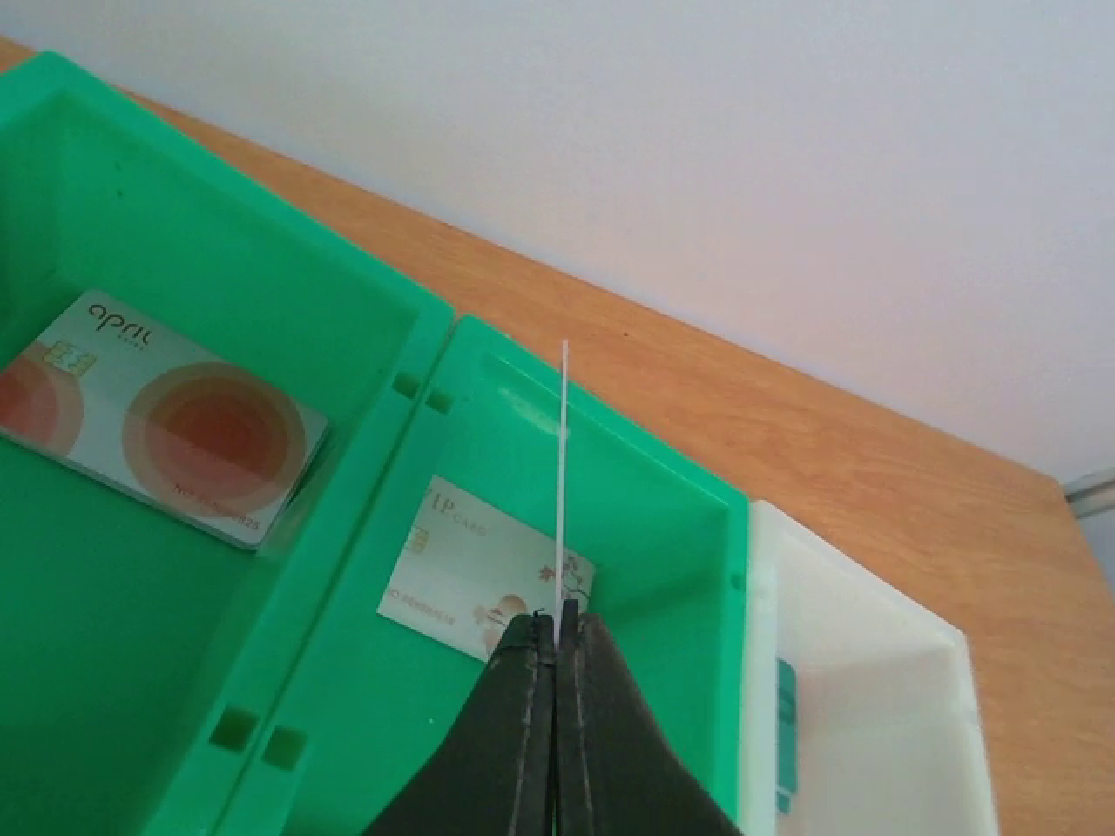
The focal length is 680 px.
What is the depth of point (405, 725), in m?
0.216
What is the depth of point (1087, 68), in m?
0.277
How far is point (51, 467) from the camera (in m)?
0.195
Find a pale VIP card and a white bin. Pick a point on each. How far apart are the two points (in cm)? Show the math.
Pale VIP card: at (474, 566), depth ≈ 25.1 cm
White bin: at (892, 758), depth ≈ 26.4 cm
Difference in the image plane ≈ 17.9 cm
Depth difference = 26.4 − 25.1 = 1.3 cm
Straight-line distance = √(difference in the image plane² + depth difference²) = √(17.9² + 1.3²) = 17.9 cm
